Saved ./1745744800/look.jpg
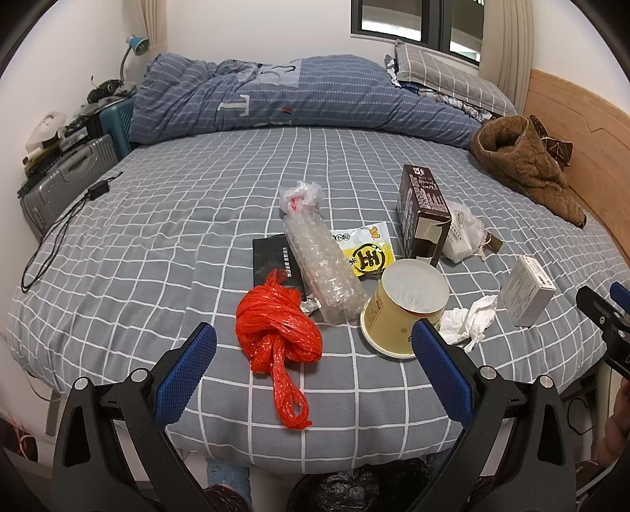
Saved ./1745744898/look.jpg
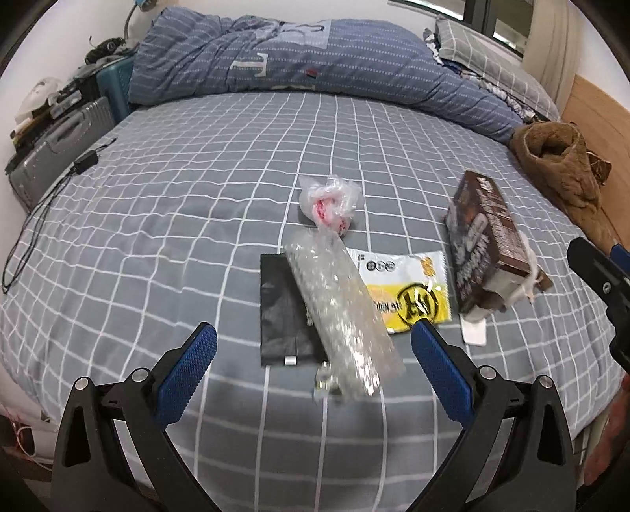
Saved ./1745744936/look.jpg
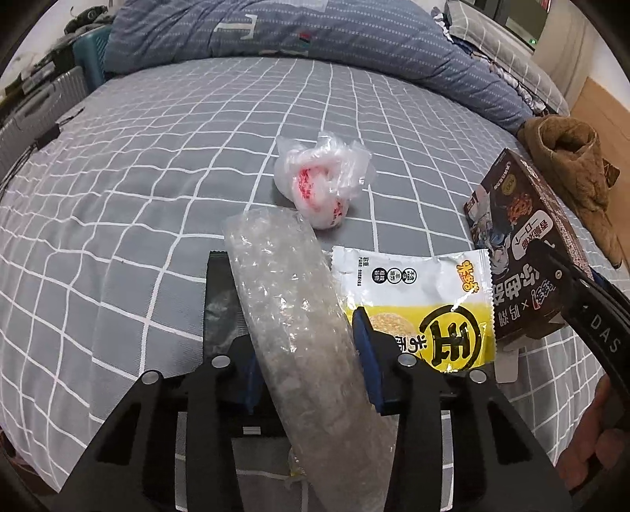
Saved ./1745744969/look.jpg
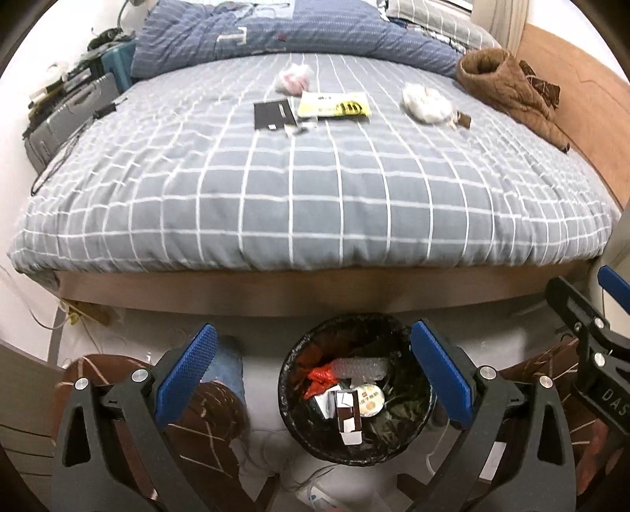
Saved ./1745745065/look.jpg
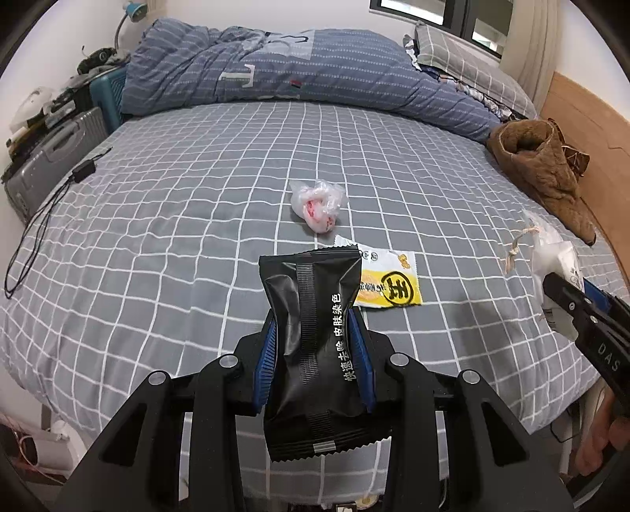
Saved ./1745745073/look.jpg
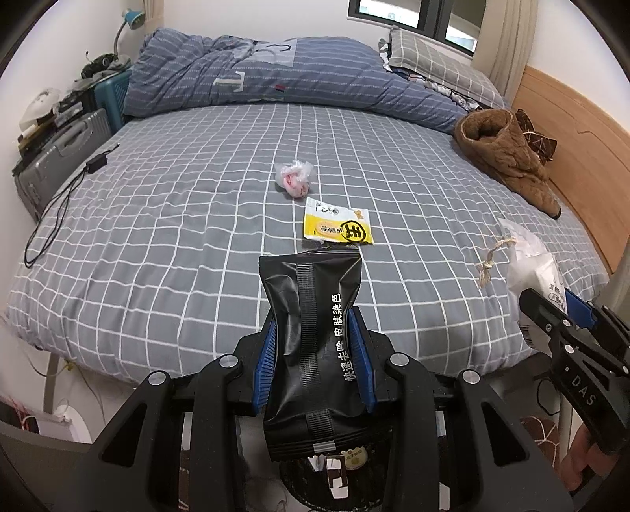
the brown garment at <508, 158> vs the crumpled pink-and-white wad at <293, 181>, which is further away brown garment
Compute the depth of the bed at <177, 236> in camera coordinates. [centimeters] 33.4
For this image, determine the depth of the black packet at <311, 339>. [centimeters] 10.8
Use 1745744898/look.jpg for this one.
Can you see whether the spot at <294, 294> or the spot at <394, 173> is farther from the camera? spot at <394, 173>
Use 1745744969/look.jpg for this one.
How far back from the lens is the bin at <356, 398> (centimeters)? 40.4
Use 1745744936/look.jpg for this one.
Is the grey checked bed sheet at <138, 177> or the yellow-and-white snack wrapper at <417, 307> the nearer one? yellow-and-white snack wrapper
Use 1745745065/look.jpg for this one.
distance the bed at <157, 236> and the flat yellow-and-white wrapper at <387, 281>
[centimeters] 30.4
